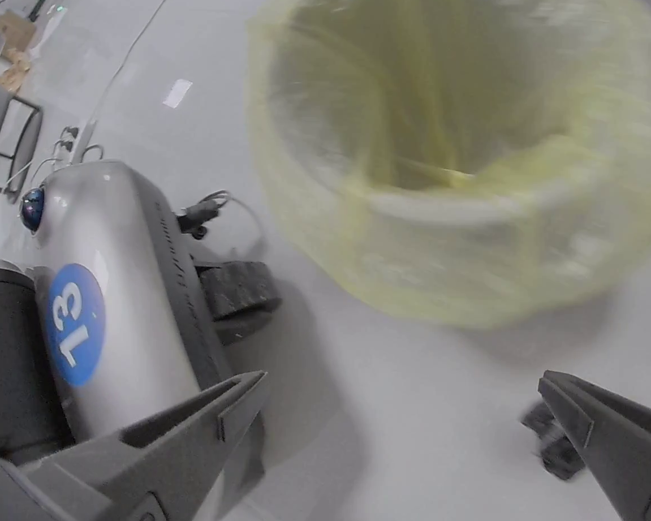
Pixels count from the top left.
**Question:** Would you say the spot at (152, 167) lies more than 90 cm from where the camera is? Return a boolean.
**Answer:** false

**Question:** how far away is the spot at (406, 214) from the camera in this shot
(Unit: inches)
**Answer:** 4.5 in

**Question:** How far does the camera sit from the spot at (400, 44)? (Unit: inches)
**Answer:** 7.6 in

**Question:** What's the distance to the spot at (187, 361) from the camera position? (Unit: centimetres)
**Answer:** 21.4 cm

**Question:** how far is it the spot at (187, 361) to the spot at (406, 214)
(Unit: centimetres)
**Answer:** 19.4 cm

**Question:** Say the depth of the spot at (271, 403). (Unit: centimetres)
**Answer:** 42.4 cm

